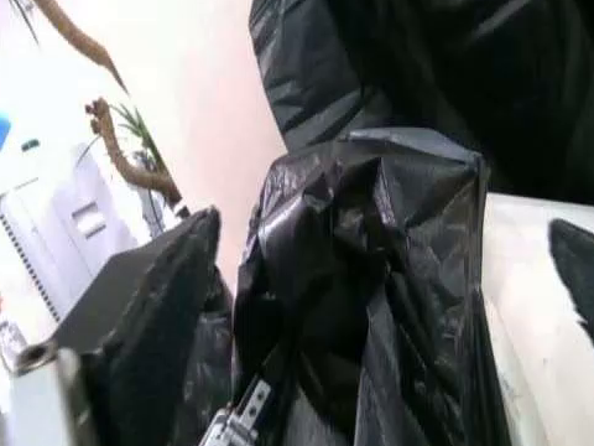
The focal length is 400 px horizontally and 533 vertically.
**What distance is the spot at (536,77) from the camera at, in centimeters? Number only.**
31.4

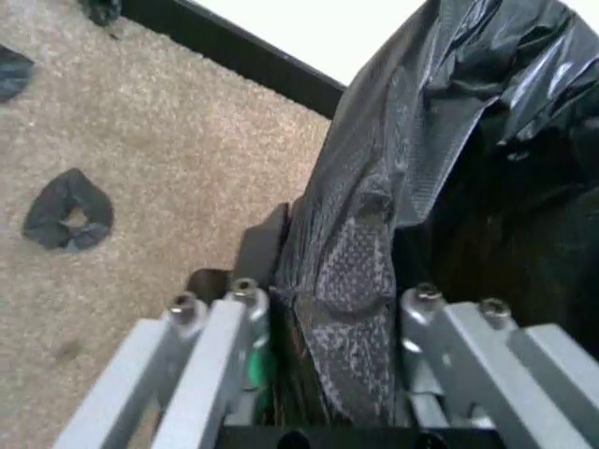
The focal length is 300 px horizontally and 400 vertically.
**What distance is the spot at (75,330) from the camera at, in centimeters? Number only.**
28.1

